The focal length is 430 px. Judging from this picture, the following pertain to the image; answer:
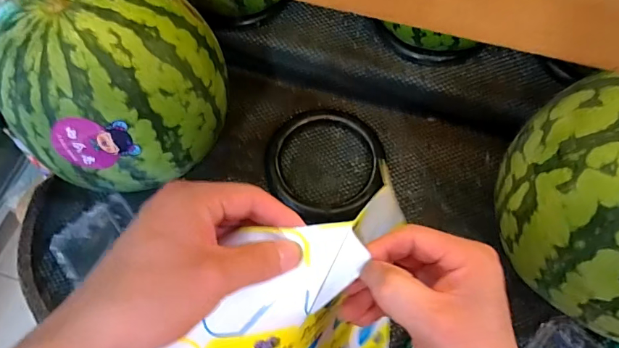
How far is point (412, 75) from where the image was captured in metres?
0.521

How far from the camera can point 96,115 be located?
1.152ft

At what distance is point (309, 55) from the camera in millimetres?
536

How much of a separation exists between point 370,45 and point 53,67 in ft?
1.179

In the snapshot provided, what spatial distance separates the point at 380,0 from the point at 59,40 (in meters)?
0.284

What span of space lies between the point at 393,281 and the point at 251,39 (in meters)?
0.409

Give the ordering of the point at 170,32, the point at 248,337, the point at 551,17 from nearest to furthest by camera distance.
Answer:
the point at 551,17
the point at 248,337
the point at 170,32

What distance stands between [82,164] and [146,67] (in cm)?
11.1

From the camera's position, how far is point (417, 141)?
57.1 cm

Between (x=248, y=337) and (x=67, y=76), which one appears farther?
(x=67, y=76)

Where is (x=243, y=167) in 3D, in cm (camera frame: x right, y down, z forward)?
(-8.5, -0.9, 55.0)

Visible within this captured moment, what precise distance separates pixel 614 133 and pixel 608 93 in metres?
0.039

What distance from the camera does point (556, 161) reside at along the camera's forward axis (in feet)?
1.110

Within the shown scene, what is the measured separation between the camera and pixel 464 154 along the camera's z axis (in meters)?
0.564

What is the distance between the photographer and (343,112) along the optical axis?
1.876 ft

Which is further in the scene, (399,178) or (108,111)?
(399,178)

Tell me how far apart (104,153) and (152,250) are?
211 millimetres

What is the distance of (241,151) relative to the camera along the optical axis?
558 millimetres

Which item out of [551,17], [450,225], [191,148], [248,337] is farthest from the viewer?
[450,225]

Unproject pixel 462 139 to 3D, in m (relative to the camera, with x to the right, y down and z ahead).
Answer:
(0.207, -0.046, 0.574)

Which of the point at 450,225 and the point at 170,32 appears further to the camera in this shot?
the point at 450,225

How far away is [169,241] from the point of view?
0.682ft

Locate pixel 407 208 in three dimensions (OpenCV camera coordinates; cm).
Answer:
(12.2, 4.3, 53.0)
